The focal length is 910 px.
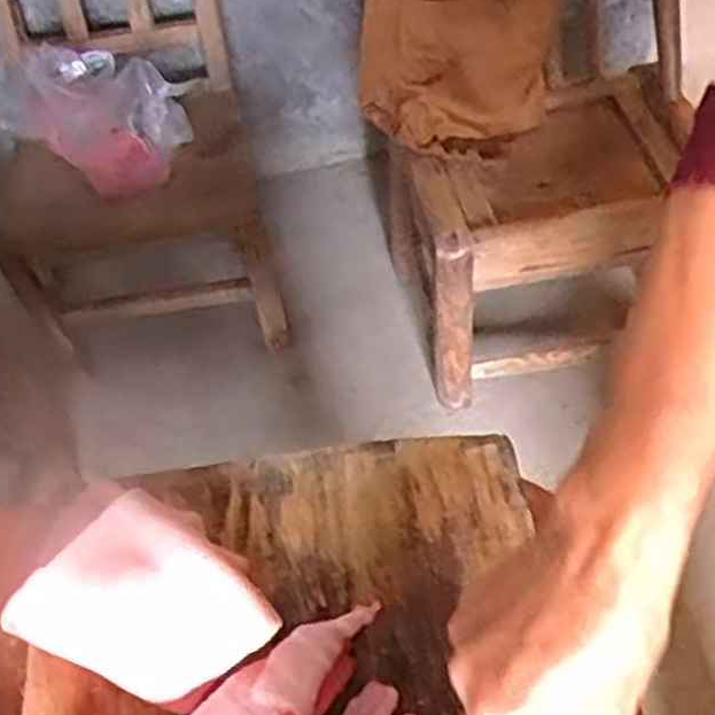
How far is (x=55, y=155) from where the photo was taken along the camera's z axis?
1102 millimetres

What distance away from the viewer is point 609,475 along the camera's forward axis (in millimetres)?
339

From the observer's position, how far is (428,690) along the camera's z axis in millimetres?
462

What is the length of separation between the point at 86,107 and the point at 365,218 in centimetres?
61.1

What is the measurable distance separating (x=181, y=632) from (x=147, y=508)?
6.6 cm

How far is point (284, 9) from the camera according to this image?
4.246 feet

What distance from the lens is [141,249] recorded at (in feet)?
3.857

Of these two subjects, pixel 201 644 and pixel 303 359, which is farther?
pixel 303 359

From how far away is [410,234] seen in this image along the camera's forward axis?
139.9 centimetres

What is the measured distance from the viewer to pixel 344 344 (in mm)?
1408

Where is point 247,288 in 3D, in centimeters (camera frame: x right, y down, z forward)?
(-15.7, -9.8, 128.9)

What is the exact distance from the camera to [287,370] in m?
1.387

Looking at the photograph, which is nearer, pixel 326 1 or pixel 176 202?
pixel 176 202

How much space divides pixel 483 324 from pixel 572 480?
3.216ft

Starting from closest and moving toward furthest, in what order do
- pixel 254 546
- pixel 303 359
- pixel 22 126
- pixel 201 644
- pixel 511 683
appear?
pixel 511 683 → pixel 201 644 → pixel 254 546 → pixel 22 126 → pixel 303 359

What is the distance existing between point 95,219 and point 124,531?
727 millimetres

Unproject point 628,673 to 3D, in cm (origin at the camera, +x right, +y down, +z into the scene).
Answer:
(9.7, 11.3, 33.2)

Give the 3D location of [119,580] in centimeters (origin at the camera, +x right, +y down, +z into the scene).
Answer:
(-12.0, 11.2, 46.3)

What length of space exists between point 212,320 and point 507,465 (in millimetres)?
823

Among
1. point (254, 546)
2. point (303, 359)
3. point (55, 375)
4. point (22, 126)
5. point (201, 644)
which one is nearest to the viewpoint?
point (201, 644)

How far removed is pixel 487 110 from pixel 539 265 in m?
0.206

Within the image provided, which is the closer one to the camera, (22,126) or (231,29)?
(22,126)

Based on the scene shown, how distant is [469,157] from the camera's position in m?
1.154
